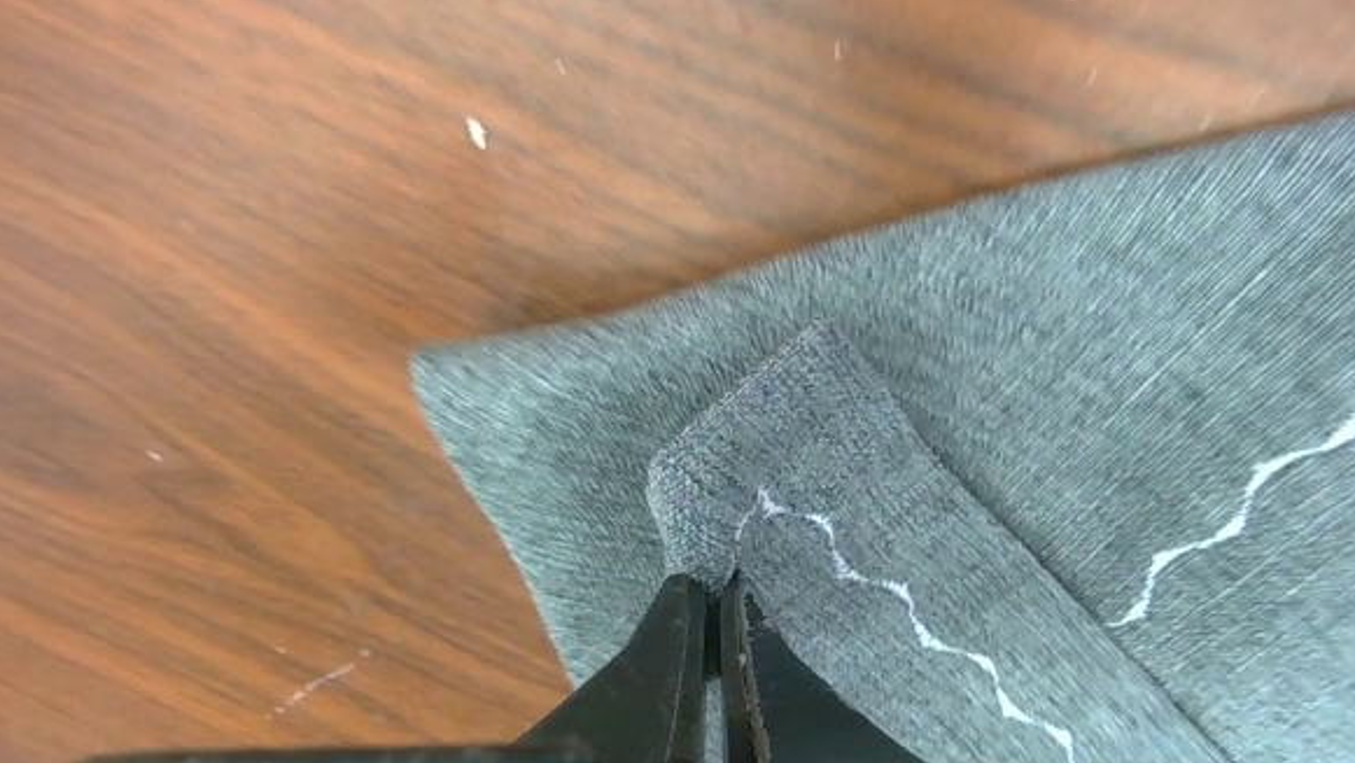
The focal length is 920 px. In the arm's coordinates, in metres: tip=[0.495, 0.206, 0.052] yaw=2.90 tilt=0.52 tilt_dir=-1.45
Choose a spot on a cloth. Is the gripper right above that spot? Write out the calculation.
Cloth: at (1127, 456)
Spot straight below the gripper: (751, 508)
Gap right in the picture ≈ 0.065 m
Gap up in the picture ≈ 0.019 m
Picture right, in the arm's axes = (cos(yaw), sin(yaw)) = (cos(2.90), sin(2.90)) = (-0.971, 0.239)
Picture up, in the arm's axes = (-sin(yaw), cos(yaw)) = (-0.239, -0.971)
Move = gap right × picture right + gap up × picture up = 0.065 × (-0.971, 0.239) + 0.019 × (-0.239, -0.971) = (-0.068, -0.003) m
Target = tip + move = (0.495, 0.206) + (-0.068, -0.003) = (0.427, 0.203) m
Distance to move = √((-0.068)² + (-0.003)²) = 0.068 m
Lined up (within 0.02 m)? 0.068 ≥ 0.02, so no
